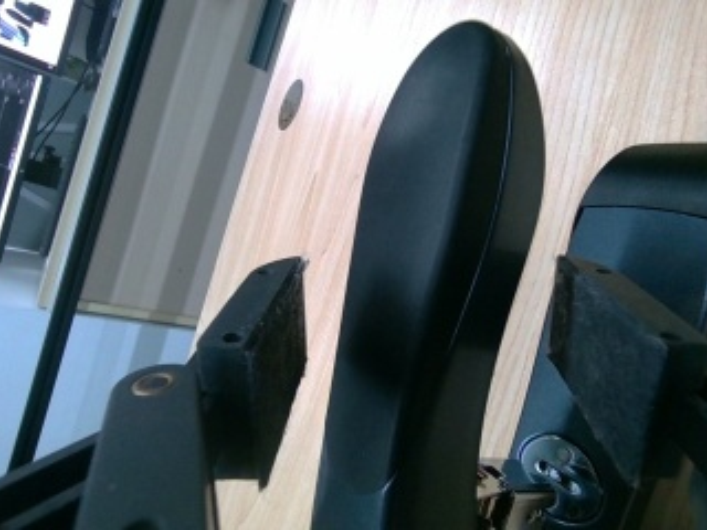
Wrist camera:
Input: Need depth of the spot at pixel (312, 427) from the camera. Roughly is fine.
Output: Depth: 30 cm.
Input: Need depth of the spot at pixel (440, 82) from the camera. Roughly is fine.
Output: Depth: 9 cm.
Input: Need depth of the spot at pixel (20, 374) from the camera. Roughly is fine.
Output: Depth: 127 cm.
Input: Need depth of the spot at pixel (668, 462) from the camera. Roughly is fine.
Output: Depth: 7 cm.
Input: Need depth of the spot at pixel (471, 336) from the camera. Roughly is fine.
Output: Depth: 9 cm.
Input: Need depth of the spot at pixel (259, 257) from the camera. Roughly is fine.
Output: Depth: 44 cm.
